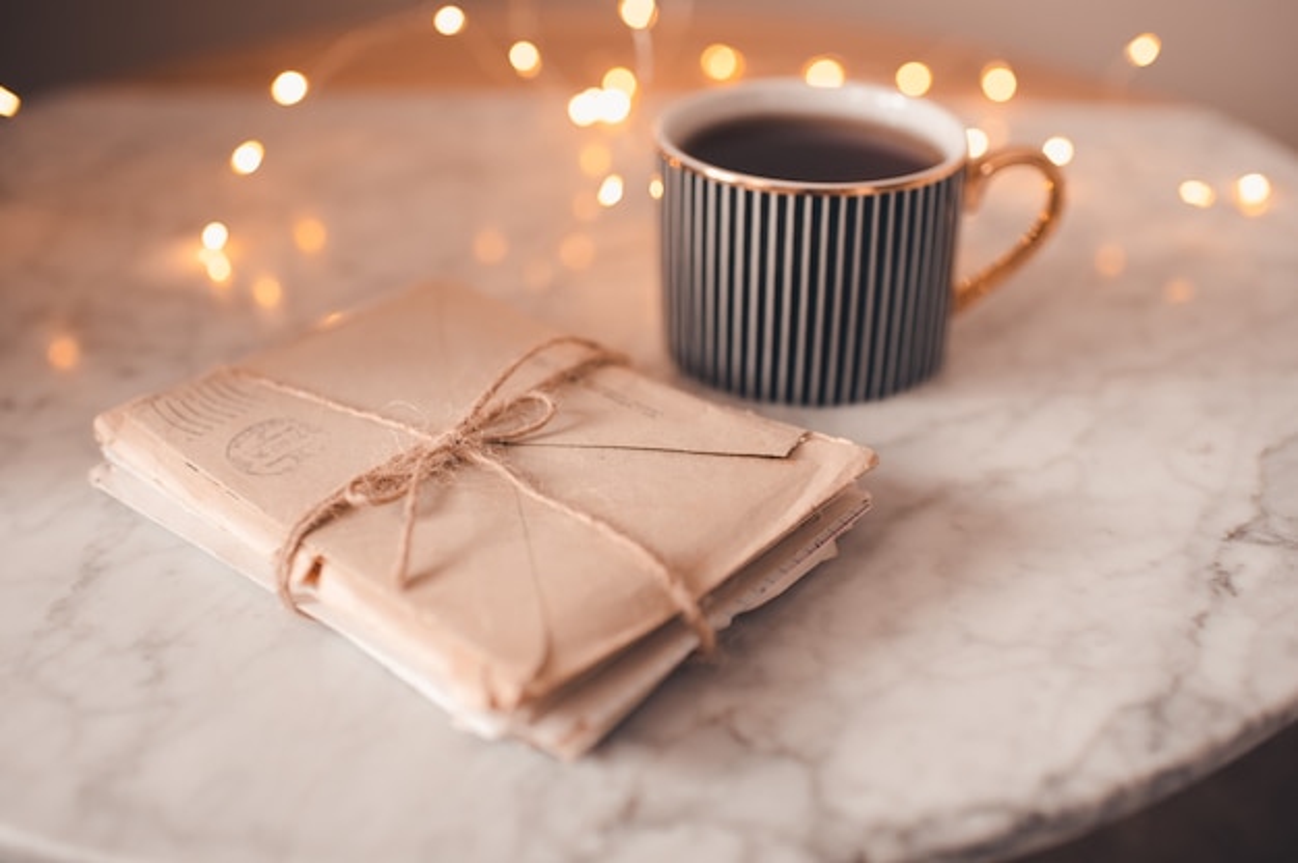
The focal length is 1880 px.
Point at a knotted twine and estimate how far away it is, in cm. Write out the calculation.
Location: (482, 453)
Edges: (241, 370), (681, 577)
Span in pixels = √((681 - 241)² + (577 - 370)²) = 486 px
Real span ≈ 11.6 cm
Distance from the camera = focal length × real span / span in pixels = 1880 × 11.6 / 486 = 44.9 cm
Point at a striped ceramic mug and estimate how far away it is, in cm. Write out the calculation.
Location: (822, 237)
Edges: (664, 266), (1062, 196)
Span in pixels = √((1062 - 664)² + (266 - 196)²) = 404 px
Real span ≈ 10.9 cm
Distance from the camera = focal length × real span / span in pixels = 1880 × 10.9 / 404 = 50.7 cm
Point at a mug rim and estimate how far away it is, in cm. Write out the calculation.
Location: (811, 104)
Edges: (654, 125), (965, 133)
Span in pixels = √((965 - 654)² + (133 - 125)²) = 311 px
Real span ≈ 8.8 cm
Distance from the camera = focal length × real span / span in pixels = 1880 × 8.8 / 311 = 53.2 cm
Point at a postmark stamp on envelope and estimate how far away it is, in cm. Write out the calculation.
Location: (274, 447)
Edges: (227, 457), (322, 436)
Span in pixels = √((322 - 227)² + (457 - 436)²) = 97 px
Real span ≈ 2.4 cm
Distance from the camera = focal length × real span / span in pixels = 1880 × 2.4 / 97 = 46.5 cm
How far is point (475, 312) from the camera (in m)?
0.51
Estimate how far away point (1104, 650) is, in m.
0.43
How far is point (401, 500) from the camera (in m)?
0.44
